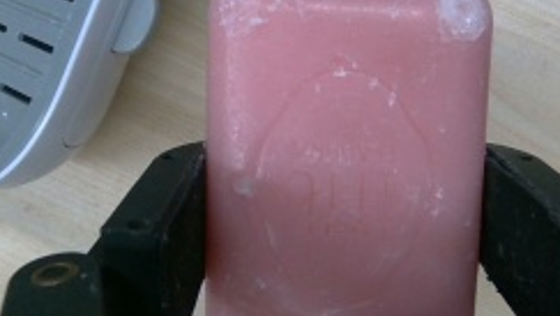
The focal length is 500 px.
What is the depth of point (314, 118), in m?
0.086
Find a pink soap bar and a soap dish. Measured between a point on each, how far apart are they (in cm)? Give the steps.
Pink soap bar: at (349, 65), depth ≈ 8.5 cm
Soap dish: at (17, 14), depth ≈ 15.6 cm
Difference in the image plane ≈ 10.0 cm
Depth difference = 15.6 - 8.5 = 7.1 cm
Straight-line distance = sqrt(difference in the image plane^2 + depth difference^2) = sqrt(10.0^2 + 7.1^2) = 12.3 cm
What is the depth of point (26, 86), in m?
0.153
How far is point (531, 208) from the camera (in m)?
0.079
